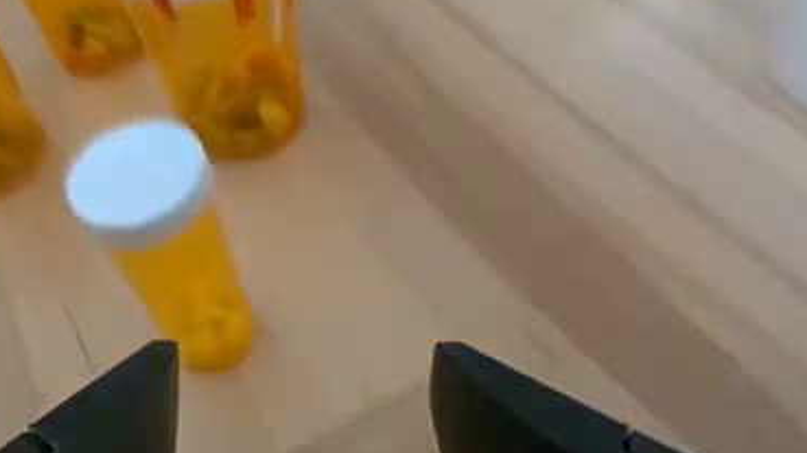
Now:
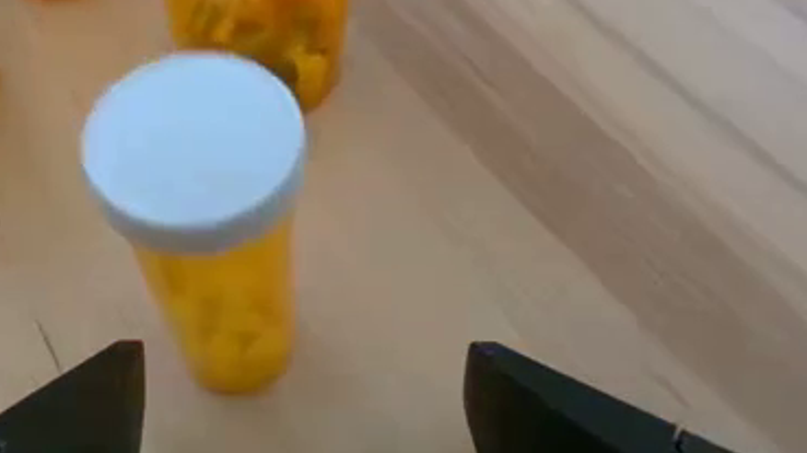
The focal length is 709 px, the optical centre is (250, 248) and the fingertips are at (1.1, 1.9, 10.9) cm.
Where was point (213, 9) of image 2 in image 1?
[203, 78]
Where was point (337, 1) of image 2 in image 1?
[292, 65]
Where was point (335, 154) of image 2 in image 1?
[298, 184]
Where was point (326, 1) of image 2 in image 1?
[285, 65]
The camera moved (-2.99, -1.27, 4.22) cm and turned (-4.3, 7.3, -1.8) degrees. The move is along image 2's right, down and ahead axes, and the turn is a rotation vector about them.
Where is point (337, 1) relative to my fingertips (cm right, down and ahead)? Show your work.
In image 1: (292, 65)
Lens distortion: small
Corrected for the turn = (292, 65) rotated by (4.3, -7.3, 1.8) degrees = (208, 7)
Parallax in x = 208 - 337 = -129 px
Pixels from centre = 208 - 250 = -42 px
Depth = (focal length * move right - pixels from centre * move ahead) / parallax = (709 * (-2.99) - (-42) * 4.22) / (-129) = (-2119.91 - (-177.24)) / (-129) = -1942.67 / (-129) = 15.1 cm
Right of the camera = (x - centre x) * depth / focal length = (337 - 250) * 15.1 / 709 = 1.9 cm
Down from the camera = (y - centre y) * depth / focal length = (1 - 248) * 15.1 / 709 = -5.3 cm
Offset = (right, down, depth) - fingertips = (1.9, -5.3, 15.1) - (1.1, 1.9, 10.9) = (0.8, -7.2, 4.2) cm
Between the fingers? no
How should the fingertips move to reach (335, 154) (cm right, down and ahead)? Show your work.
In image 1: (298, 184)
Lens distortion: small
Corrected for the turn = (298, 184) rotated by (4.3, -7.3, 1.8) degrees = (210, 130)
Parallax in x = 210 - 335 = -125 px
Pixels from centre = 210 - 250 = -40 px
Depth = (focal length * move right - pixels from centre * move ahead) / parallax = (709 * (-2.99) - (-40) * 4.22) / (-125) = (-2119.91 - (-168.8)) / (-125) = -1951.11 / (-125) = 15.6 cm
Right of the camera = (x - centre x) * depth / focal length = (335 - 250) * 15.6 / 709 = 1.9 cm
Down from the camera = (y - centre y) * depth / focal length = (154 - 248) * 15.6 / 709 = -2.1 cm
Offset = (right, down, depth) - fingertips = (1.9, -2.1, 15.6) - (1.1, 1.9, 10.9) = (0.8, -4.0, 4.7) cm
Between the fingers? no
